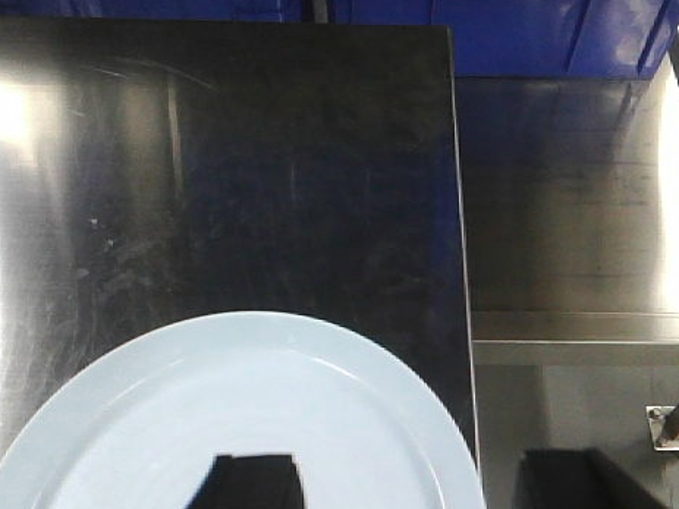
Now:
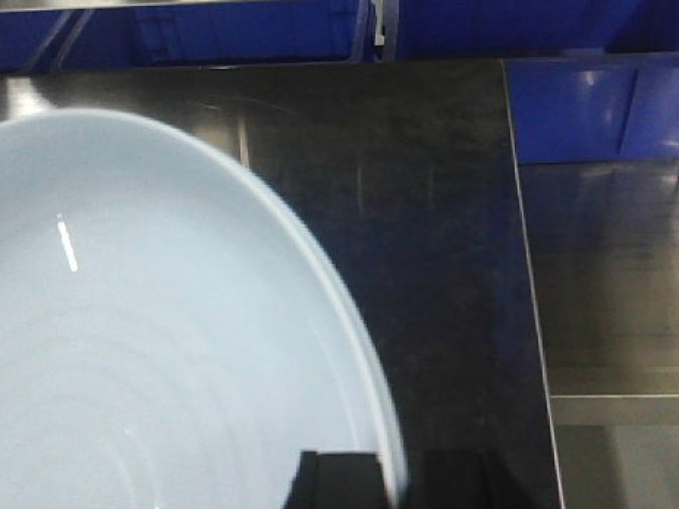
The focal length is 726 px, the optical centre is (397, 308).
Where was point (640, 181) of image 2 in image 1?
[585, 103]
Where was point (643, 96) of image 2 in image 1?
[594, 12]
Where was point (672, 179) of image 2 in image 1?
[617, 102]
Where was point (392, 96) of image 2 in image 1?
[325, 71]
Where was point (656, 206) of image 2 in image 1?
[599, 132]
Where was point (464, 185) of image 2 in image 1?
[402, 198]
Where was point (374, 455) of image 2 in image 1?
on the gripper
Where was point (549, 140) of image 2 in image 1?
[494, 53]
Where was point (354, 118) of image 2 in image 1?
[282, 99]
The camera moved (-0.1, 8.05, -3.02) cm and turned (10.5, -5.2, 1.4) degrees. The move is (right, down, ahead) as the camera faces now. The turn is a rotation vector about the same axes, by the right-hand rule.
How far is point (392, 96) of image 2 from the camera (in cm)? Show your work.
In image 1: (325, 71)
Lens distortion: small
Without the rotation = (325, 71) rotated by (-10.5, 5.2, -1.4) degrees = (389, 213)
Disparity in y = 213 - 96 = 117 px
Pixels from centre = 213 - 308 = -95 px
Depth = (focal length * move down - pixels from centre * move ahead) / disparity = (726 * 8.05 - (-95) * (-3.02)) / 117 = (5844.3 - 286.9) / 117 = 5557.4 / 117 = 47.5 cm
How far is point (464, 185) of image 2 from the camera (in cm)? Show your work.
In image 1: (402, 198)
Lens distortion: small
Without the rotation = (402, 198) rotated by (-10.5, 5.2, -1.4) degrees = (467, 331)
Disparity in y = 331 - 185 = 146 px
Pixels from centre = 331 - 308 = 23 px
Depth = (focal length * move down - pixels from centre * move ahead) / disparity = (726 * 8.05 - 23 * (-3.02)) / 146 = (5844.3 - (-69.46)) / 146 = 5913.76 / 146 = 40.5 cm
